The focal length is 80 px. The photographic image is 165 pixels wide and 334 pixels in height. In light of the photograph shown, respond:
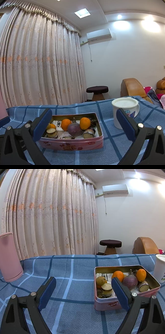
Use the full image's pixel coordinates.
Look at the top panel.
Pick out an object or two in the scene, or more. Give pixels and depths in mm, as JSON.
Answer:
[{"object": "pink tin", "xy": [72, 144], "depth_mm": 150}]

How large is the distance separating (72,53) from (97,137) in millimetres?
2216

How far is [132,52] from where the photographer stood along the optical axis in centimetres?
185.1

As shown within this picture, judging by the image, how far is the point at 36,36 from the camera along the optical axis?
1.08m

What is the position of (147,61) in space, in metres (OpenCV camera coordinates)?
(1.943, -0.662, 1.648)

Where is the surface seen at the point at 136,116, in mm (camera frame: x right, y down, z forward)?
(212, 131, 230)

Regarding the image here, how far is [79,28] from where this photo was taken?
2.38m

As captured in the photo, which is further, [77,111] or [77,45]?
[77,45]

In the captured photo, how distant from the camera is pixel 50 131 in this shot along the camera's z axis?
0.663 ft

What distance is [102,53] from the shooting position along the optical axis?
2.33m

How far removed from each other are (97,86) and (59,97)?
1279mm

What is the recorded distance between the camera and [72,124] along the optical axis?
0.22 m

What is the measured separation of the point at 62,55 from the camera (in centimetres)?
174.8

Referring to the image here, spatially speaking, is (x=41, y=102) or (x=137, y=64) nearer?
(x=41, y=102)

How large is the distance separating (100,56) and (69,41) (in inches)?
42.10

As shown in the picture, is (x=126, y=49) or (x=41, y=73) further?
(x=126, y=49)

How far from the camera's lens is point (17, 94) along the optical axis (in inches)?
32.82

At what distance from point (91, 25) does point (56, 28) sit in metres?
1.43
